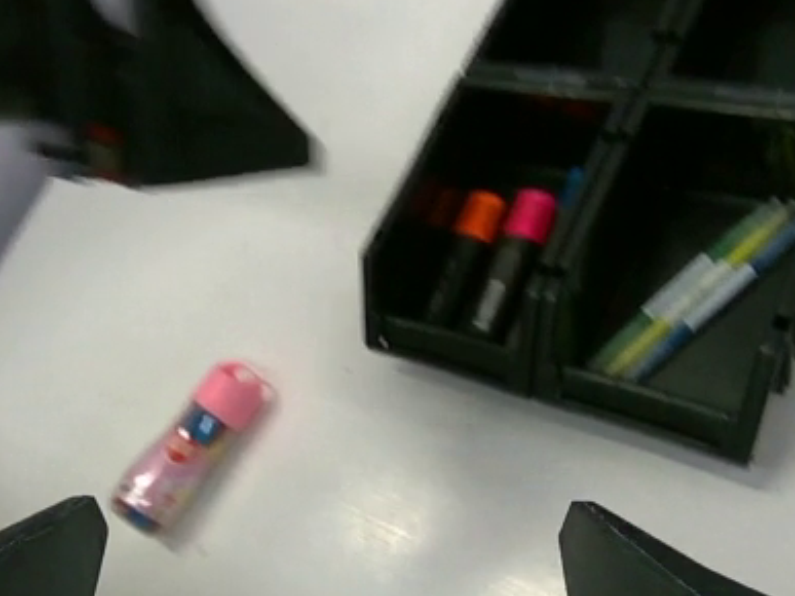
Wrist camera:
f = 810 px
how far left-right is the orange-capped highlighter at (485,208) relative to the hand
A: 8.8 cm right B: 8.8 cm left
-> A
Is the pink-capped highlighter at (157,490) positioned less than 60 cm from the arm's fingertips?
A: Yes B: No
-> A
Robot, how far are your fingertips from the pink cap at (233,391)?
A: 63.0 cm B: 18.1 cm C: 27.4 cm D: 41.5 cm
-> D
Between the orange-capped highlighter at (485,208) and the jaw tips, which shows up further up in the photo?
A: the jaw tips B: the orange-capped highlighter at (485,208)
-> B
